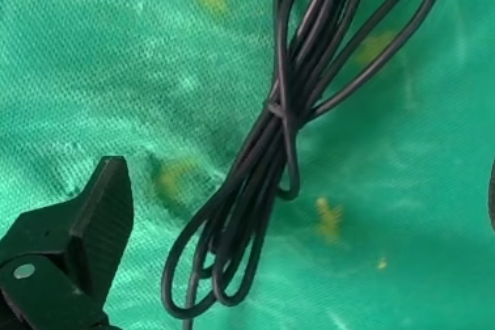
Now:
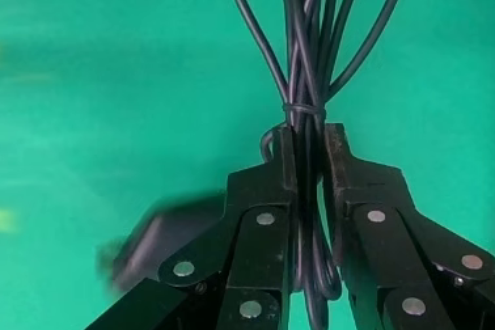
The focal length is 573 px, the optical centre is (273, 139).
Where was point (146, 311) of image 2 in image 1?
on the gripper
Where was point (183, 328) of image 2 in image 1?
on the gripper
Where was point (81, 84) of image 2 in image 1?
out of view
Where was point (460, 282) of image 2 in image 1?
on the gripper
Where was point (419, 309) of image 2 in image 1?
on the gripper
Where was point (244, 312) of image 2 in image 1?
on the gripper
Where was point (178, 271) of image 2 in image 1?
on the gripper
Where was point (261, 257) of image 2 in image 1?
on the gripper
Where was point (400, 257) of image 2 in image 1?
on the gripper
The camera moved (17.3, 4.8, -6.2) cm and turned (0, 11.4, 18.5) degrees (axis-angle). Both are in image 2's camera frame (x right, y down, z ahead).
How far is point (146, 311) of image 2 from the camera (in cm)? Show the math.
Match in image 1: it moves with the camera, so can't triangulate
Depth by eye ≈ 9.0 cm
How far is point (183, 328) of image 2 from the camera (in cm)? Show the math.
Match in image 1: it moves with the camera, so can't triangulate
Depth by eye ≈ 9.3 cm
